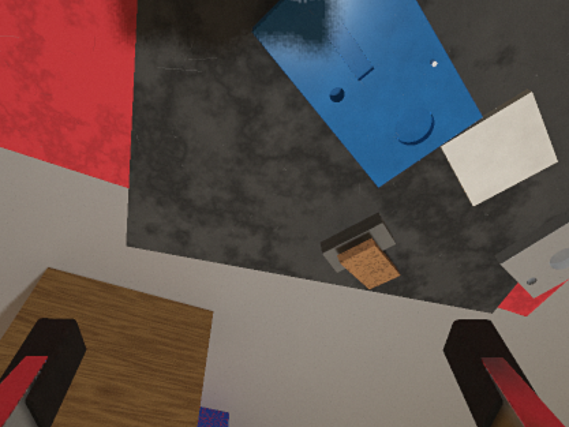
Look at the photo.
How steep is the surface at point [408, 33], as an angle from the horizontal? 0 deg
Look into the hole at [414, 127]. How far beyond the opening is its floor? 8 mm
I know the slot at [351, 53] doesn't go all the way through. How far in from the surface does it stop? 7 mm
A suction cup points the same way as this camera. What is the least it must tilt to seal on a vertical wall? 57 deg
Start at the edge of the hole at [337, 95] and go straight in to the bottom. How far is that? 21 mm
